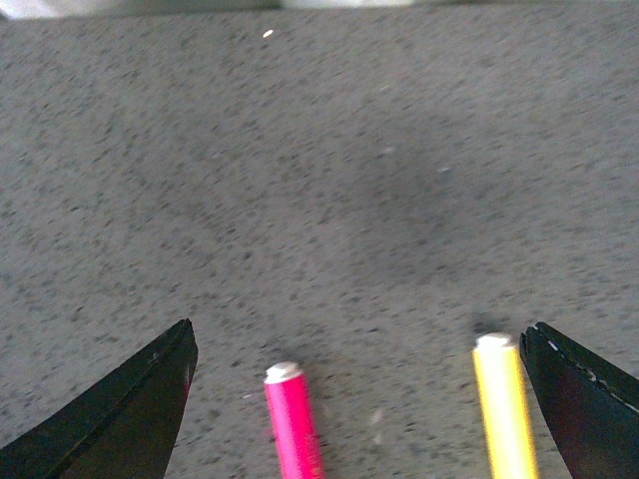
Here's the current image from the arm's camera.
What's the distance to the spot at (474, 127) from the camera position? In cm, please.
It's about 17.6 cm away.

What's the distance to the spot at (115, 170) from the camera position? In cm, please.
It's about 18.2 cm away.

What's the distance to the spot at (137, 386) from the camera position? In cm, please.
It's about 7.4 cm away.

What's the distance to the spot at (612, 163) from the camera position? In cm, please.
It's about 16.9 cm away.

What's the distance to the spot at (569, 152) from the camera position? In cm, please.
It's about 17.1 cm away.

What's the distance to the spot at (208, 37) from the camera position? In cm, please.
It's about 19.1 cm away.

